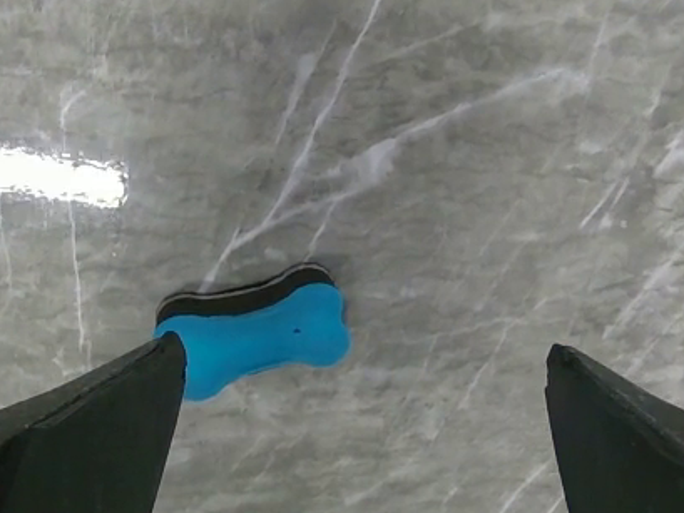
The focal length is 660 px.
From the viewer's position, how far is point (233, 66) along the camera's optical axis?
0.233 metres

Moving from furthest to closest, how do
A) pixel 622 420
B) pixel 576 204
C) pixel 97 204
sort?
pixel 576 204 > pixel 97 204 > pixel 622 420

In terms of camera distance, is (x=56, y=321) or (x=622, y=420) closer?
(x=622, y=420)

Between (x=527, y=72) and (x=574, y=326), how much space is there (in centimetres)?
12.4

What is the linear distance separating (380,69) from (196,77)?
66 millimetres

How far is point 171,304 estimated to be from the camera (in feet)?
0.833

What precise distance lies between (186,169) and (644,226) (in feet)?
0.663

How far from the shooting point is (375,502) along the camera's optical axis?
1.062 ft

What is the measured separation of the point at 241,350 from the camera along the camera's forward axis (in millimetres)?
252

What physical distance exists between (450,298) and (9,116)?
182 millimetres

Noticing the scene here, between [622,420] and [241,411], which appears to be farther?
[241,411]

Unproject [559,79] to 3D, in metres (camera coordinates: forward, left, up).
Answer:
(0.257, -0.087, 0.071)

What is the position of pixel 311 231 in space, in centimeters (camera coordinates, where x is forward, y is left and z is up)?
(26.2, 1.2, 1.0)

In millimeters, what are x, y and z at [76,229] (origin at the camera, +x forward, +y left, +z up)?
(244, 96, 10)

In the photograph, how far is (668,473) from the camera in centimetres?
8.0

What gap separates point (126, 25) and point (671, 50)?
21.0 centimetres

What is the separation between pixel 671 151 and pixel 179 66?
207 mm

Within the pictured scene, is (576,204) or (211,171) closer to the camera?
(211,171)

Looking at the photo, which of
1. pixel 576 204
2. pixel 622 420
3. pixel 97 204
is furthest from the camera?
pixel 576 204

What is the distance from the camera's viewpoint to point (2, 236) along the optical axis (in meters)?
0.241

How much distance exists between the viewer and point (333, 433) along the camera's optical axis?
0.302 m

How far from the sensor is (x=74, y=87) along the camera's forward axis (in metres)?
0.226

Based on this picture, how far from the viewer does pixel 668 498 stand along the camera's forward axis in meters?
0.080
